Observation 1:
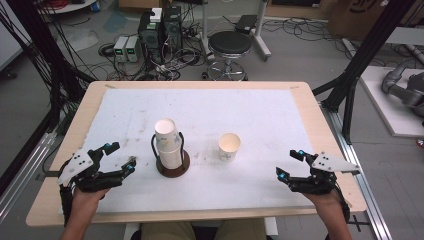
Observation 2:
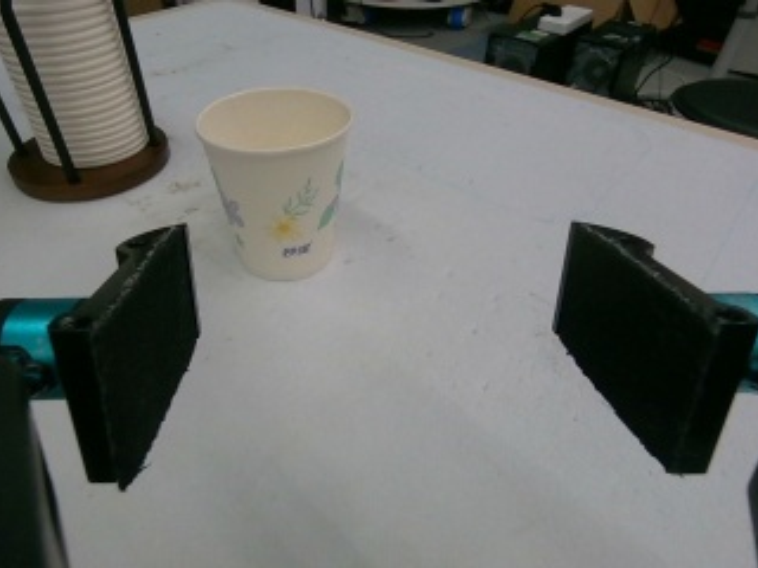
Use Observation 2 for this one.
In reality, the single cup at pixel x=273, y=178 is 0.058 m wide.
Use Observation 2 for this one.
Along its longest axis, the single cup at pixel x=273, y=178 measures 0.099 m.
